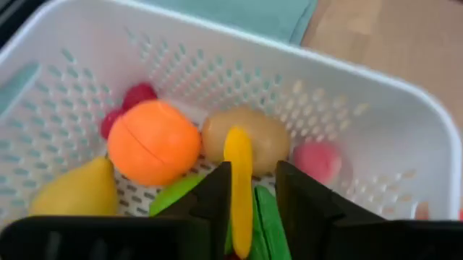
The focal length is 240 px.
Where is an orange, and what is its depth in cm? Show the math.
Pixel: (155, 139)
Opposite edges: (121, 173), (184, 116)
Apparent span = sqrt((184 - 121)^2 + (173 - 116)^2) = 85 px
Real span: about 4.7 cm
Distance from the camera = focal length * real span / apparent span = 240 * 4.7 / 85 = 13.3 cm
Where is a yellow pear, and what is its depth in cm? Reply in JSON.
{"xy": [81, 194], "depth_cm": 12.6}
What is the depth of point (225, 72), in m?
0.133
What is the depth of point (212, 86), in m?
0.152
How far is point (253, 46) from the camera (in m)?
0.108
